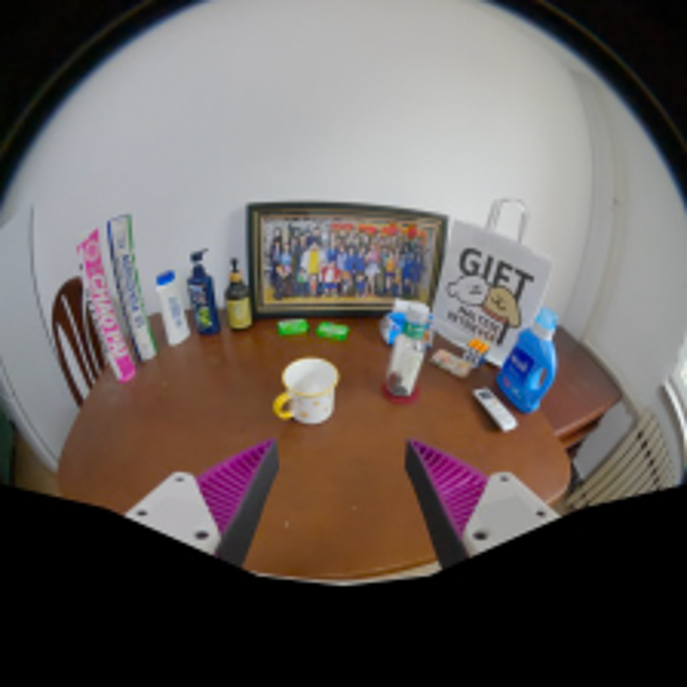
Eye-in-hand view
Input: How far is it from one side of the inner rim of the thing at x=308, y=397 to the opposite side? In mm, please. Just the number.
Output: 87
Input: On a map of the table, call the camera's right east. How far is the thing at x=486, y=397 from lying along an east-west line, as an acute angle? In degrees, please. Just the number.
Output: 77
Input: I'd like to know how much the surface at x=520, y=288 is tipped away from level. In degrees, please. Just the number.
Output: 88
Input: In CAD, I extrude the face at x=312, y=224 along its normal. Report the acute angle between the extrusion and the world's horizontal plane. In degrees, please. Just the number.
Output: 11
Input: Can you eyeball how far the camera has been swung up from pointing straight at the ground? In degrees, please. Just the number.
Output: 55
